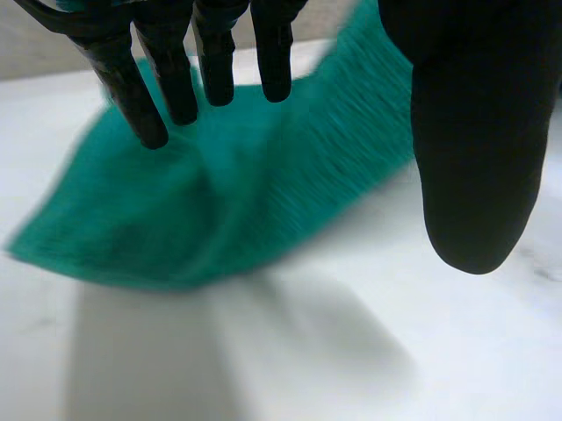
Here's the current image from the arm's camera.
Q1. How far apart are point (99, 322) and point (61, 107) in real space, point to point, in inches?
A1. 15.3 inches

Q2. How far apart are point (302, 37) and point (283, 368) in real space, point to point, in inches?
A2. 29.9 inches

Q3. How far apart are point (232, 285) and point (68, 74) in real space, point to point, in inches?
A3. 23.6 inches

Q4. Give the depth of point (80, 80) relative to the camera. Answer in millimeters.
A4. Maybe 543 millimeters.

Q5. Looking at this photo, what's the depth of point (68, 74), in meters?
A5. It's about 0.579 meters away.

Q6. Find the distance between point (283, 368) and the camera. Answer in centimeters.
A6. Looks like 13.3 centimeters.

